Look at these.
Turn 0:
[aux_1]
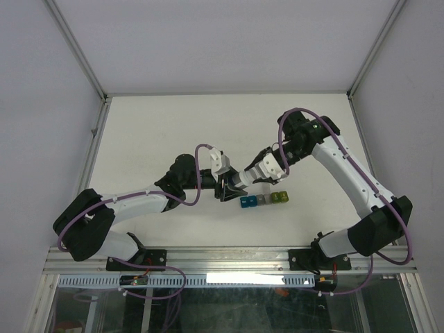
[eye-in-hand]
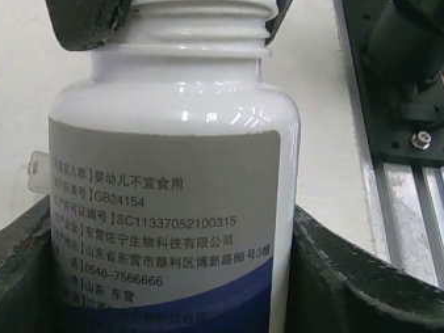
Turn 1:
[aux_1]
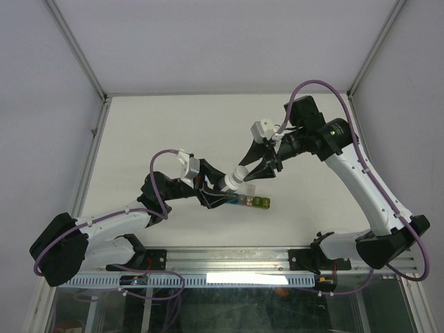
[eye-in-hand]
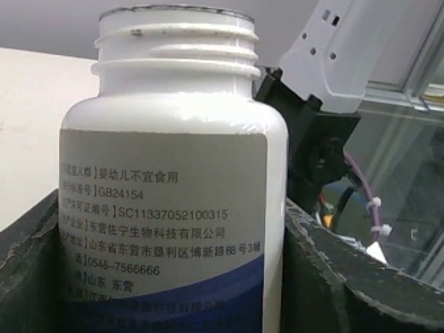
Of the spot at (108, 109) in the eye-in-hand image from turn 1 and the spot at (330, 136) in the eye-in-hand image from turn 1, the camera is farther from the spot at (330, 136) in the eye-in-hand image from turn 1.
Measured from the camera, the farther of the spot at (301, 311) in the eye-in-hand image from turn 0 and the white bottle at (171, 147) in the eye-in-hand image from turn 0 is the spot at (301, 311) in the eye-in-hand image from turn 0.
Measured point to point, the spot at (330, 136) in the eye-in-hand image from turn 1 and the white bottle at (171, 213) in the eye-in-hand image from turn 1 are 14.1 inches apart.
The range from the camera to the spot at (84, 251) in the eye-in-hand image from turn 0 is 3.5 inches.
